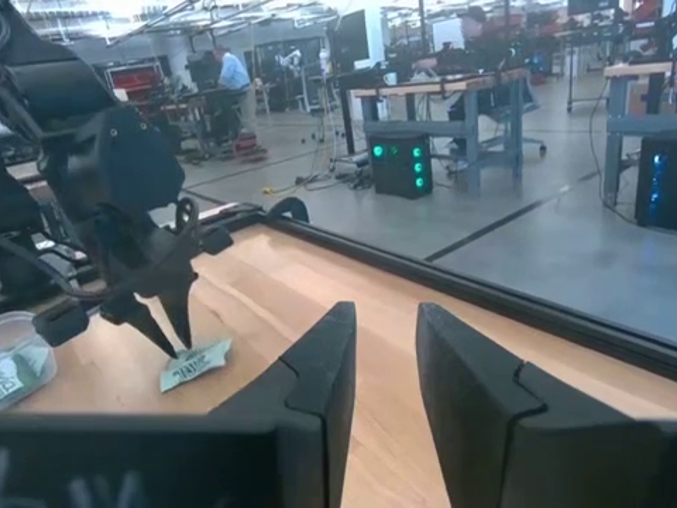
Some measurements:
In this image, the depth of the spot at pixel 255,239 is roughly 0.76m.
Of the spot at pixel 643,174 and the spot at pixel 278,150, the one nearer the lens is the spot at pixel 643,174.
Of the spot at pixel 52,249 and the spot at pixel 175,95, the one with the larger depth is the spot at pixel 175,95.
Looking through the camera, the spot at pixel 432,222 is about 3.15m away.
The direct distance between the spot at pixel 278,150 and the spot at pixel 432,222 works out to 2.30m.
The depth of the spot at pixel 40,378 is 0.44m.
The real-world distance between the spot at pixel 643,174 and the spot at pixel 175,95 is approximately 4.08m.
